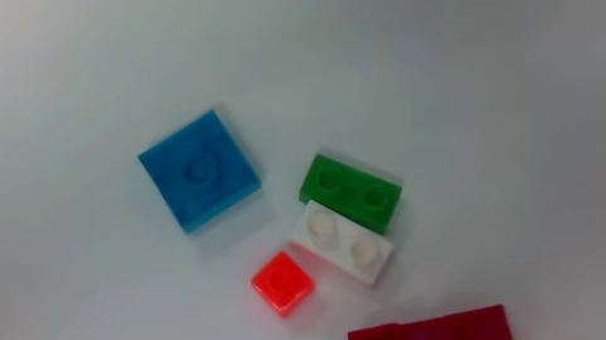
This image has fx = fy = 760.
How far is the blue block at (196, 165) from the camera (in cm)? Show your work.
Real span ≈ 3.2 cm
Endpoints: (176, 133), (224, 209)
Span in the image = sqrt((224 - 176)^2 + (209 - 133)^2) = 90 px
Depth = focal length * real span / span in the image = 760 * 3.2 / 90 = 27.0 cm
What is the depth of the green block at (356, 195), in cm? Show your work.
Real span ≈ 3.0 cm
Endpoints: (307, 176), (392, 210)
Span in the image = sqrt((392 - 307)^2 + (210 - 176)^2) = 92 px
Depth = focal length * real span / span in the image = 760 * 3.0 / 92 = 24.8 cm
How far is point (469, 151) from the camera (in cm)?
26.2
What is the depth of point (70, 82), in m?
0.290
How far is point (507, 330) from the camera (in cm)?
23.4
